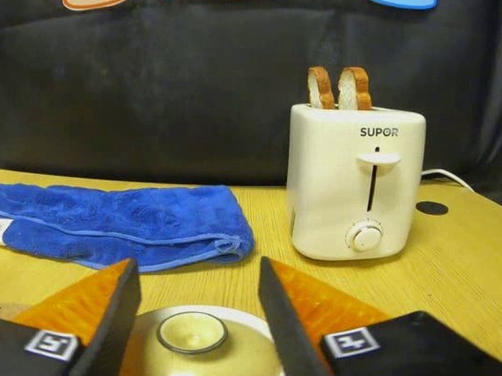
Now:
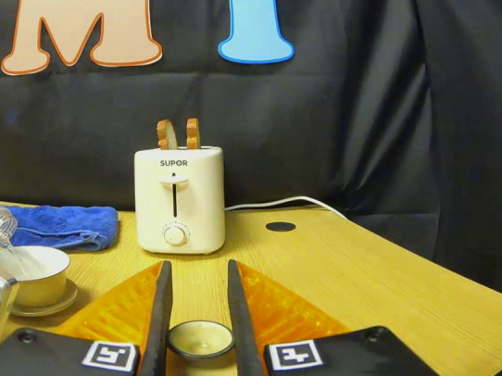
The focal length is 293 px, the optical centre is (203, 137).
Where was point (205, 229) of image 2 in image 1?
[401, 225]
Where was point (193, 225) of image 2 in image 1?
[388, 221]
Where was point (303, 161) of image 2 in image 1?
[444, 130]
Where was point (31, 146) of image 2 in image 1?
[107, 106]
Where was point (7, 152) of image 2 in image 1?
[72, 111]
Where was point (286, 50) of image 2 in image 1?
out of view
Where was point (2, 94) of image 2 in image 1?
[63, 36]
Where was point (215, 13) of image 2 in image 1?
out of view
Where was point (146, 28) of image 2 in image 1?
out of view
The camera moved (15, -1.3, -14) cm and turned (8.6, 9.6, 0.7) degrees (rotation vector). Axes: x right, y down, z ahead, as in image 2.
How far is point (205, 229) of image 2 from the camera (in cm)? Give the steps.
Match in image 1: (401, 225)
Lens distortion: too large to triangulate
Estimated depth ≈ 38.0 cm
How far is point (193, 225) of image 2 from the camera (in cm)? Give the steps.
Match in image 1: (388, 221)
Lens distortion: too large to triangulate
Estimated depth ≈ 37.8 cm
